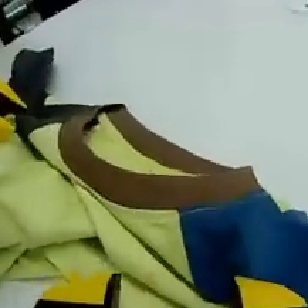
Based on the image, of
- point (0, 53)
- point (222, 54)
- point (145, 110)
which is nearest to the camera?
point (145, 110)

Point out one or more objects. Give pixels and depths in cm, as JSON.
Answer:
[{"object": "brown collar", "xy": [135, 171], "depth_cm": 17.2}]

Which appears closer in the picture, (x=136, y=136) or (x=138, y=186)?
(x=138, y=186)

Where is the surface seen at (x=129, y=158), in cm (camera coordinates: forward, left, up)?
(18.5, 1.5, -0.3)

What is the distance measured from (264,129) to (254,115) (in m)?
0.017

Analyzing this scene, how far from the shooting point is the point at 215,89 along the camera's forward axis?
0.251 meters

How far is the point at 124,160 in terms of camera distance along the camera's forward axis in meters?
0.183

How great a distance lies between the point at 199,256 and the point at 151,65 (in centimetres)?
22.9

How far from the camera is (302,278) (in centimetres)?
11.4

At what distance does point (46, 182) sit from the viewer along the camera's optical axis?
7.08 inches

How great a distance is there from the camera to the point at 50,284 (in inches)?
6.45

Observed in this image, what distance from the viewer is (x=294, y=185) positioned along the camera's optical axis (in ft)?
0.553

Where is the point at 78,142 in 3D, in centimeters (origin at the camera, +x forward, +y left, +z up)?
(19.2, 4.9, 0.7)

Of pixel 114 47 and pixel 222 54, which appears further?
pixel 114 47

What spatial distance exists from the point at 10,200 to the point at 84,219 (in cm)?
4.9

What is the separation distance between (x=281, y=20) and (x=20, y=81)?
12.70 inches

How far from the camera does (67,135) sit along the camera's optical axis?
0.654 feet

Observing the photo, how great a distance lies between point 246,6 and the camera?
0.367 metres
